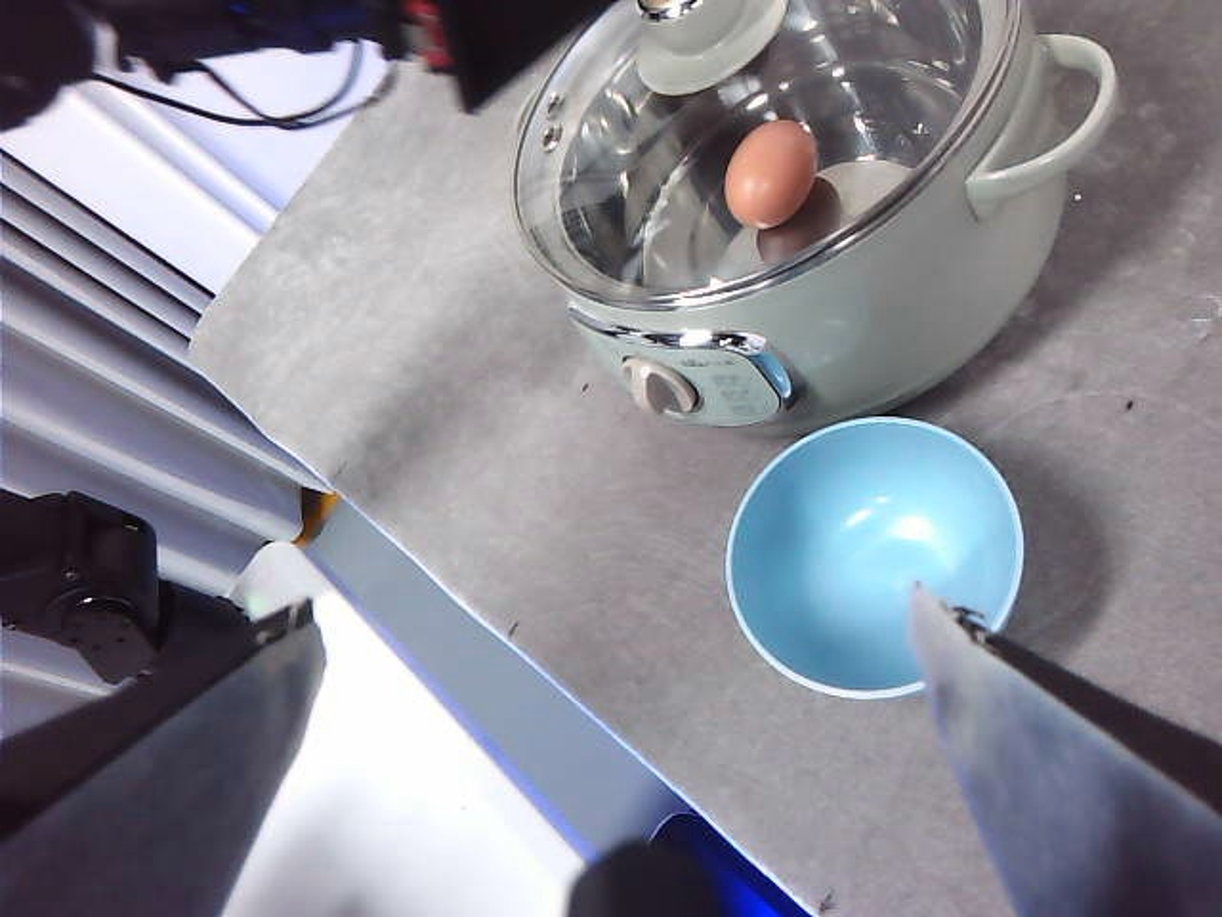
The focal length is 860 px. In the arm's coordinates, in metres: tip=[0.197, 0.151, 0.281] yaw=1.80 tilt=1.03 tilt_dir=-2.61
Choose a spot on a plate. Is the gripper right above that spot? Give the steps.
Plate: pixel (877, 554)
Going straight down, the gripper lands at: (930, 870)
Error right in the image ≈ 0.003 m
Error up in the image ≈ 0.129 m
Image right, in the arm's axes = (cos(yaw), sin(yaw)) = (cos(1.80), sin(1.80)) = (-0.227, 0.974)
Image up, in the arm's axes = (-sin(yaw), cos(yaw)) = (-0.974, -0.227)
Move = error right × image right + error up × image up = 0.003 × (-0.227, 0.974) + 0.129 × (-0.974, -0.227) = (-0.126, -0.026) m
Target = tip + move = (0.197, 0.151) + (-0.126, -0.026) = (0.071, 0.125) m
Length of the move = √((-0.126)² + (-0.026)²) = 0.129 m
Lined up (within 0.02 m)? 0.129 ≥ 0.02, so no
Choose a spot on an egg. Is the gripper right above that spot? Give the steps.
Egg: pixel (774, 172)
Going straight down, the gripper lands at: (930, 870)
Error right in the image ≈ -0.002 m
Error up in the image ≈ 0.300 m
Image right, in the arm's axes = (cos(yaw), sin(yaw)) = (cos(1.80), sin(1.80)) = (-0.227, 0.974)
Image up, in the arm's axes = (-sin(yaw), cos(yaw)) = (-0.974, -0.227)
Move = error right × image right + error up × image up = -0.002 × (-0.227, 0.974) + 0.300 × (-0.974, -0.227) = (-0.292, -0.070) m
Target = tip + move = (0.197, 0.151) + (-0.292, -0.070) = (-0.095, 0.081) m
Length of the move = √((-0.292)² + (-0.070)²) = 0.300 m
Lined up (within 0.02 m)? 0.300 ≥ 0.02, so no
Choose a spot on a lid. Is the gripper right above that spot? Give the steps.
Lid: pixel (764, 134)
Going straight down, the gripper lands at: (930, 870)
Error right in the image ≈ -0.003 m
Error up in the image ≈ 0.321 m
Image right, in the arm's axes = (cos(yaw), sin(yaw)) = (cos(1.80), sin(1.80)) = (-0.227, 0.974)
Image up, in the arm's axes = (-sin(yaw), cos(yaw)) = (-0.974, -0.227)
Move = error right × image right + error up × image up = -0.003 × (-0.227, 0.974) + 0.321 × (-0.974, -0.227) = (-0.312, -0.076) m
Target = tip + move = (0.197, 0.151) + (-0.312, -0.076) = (-0.115, 0.075) m
Length of the move = √((-0.312)² + (-0.076)²) = 0.321 m
Lined up (within 0.02 m)? 0.321 ≥ 0.02, so no
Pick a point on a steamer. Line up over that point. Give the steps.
Steamer: pixel (841, 268)
Going straight down, the gripper lands at: (930, 870)
Error right in the image ≈ 0.026 m (as if seen from straight overhead; perspective puts the point's pixel left of the landing spot)
Error up in the image ≈ 0.189 m
Image right, in the arm's axes = (cos(yaw), sin(yaw)) = (cos(1.80), sin(1.80)) = (-0.227, 0.974)
Image up, in the arm's axes = (-sin(yaw), cos(yaw)) = (-0.974, -0.227)
Move = error right × image right + error up × image up = 0.026 × (-0.227, 0.974) + 0.189 × (-0.974, -0.227) = (-0.190, -0.018) m
Target = tip + move = (0.197, 0.151) + (-0.190, -0.018) = (0.007, 0.133) m
Length of the move = √((-0.190)² + (-0.018)²) = 0.191 m
Already lined up (within 0.02 m)? 0.191 ≥ 0.02, so no
